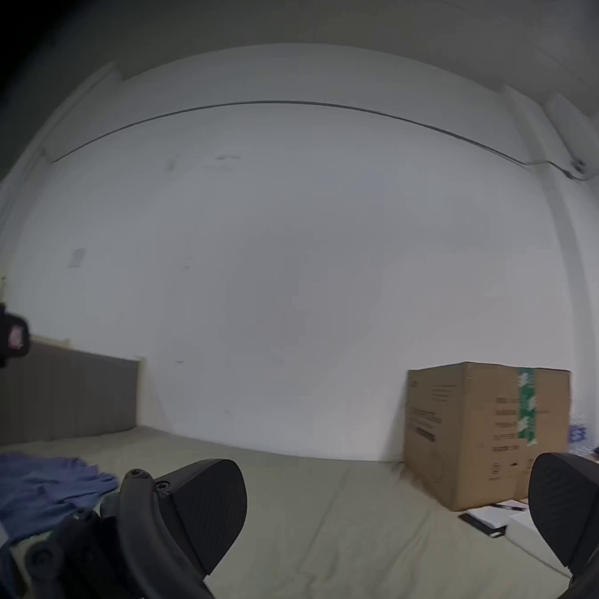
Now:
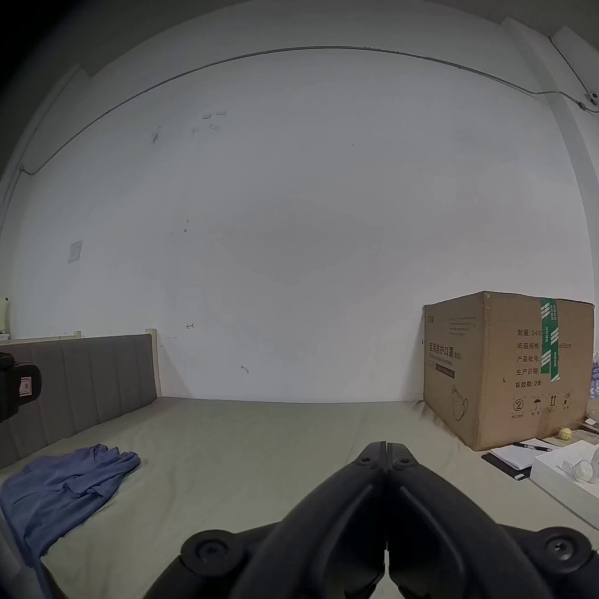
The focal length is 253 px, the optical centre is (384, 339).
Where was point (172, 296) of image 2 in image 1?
[166, 328]
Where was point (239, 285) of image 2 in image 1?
[233, 331]
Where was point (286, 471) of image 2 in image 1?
[267, 519]
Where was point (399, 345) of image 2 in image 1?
[382, 406]
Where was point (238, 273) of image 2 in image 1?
[234, 318]
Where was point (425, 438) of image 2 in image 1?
[404, 498]
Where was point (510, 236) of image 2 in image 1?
[494, 306]
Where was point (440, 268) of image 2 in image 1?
[427, 335]
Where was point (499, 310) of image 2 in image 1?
[480, 380]
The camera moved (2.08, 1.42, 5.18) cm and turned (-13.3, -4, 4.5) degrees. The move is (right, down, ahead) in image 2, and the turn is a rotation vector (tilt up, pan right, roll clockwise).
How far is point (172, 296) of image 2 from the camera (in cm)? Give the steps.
Same point in image 1: (166, 328)
Lens distortion: too large to triangulate
Depth by eye ≈ 106.7 cm
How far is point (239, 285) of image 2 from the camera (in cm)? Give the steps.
Same point in image 1: (233, 331)
Lens distortion: too large to triangulate
Depth by eye ≈ 113.8 cm
